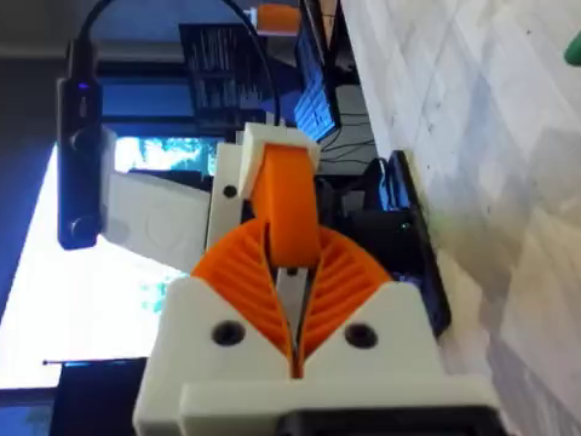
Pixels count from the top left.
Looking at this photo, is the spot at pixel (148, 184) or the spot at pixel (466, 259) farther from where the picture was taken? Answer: In terms of distance to the camera, between the spot at pixel (148, 184) and the spot at pixel (466, 259) the larger belongs to the spot at pixel (466, 259).
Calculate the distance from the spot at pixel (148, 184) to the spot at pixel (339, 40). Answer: Going straight from the spot at pixel (148, 184) to the spot at pixel (339, 40) covers 74.6 cm.
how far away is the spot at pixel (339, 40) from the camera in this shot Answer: The distance from the camera to the spot at pixel (339, 40) is 92.2 cm.
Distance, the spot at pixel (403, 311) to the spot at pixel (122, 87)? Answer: Taking depth into account, the spot at pixel (403, 311) and the spot at pixel (122, 87) are 236.7 cm apart.
